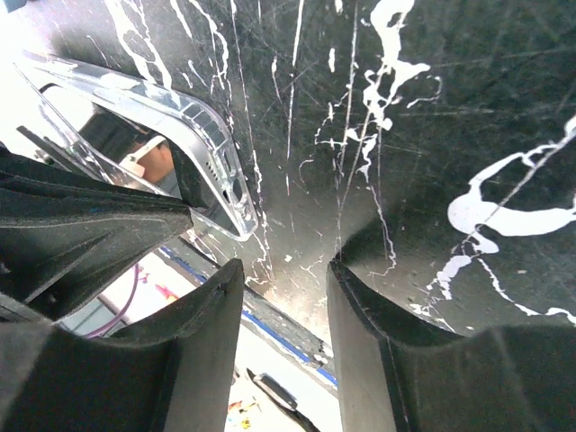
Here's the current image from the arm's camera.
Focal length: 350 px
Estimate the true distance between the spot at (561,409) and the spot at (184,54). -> About 12.3 cm.
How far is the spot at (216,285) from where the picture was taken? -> About 10.8 cm.
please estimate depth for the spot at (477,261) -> About 9.4 cm.
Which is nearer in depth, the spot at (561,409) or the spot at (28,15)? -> The spot at (561,409).
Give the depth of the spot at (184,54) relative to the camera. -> About 11.3 cm.
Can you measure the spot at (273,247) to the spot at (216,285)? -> About 7.4 cm.
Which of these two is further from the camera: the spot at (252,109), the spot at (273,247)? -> The spot at (273,247).
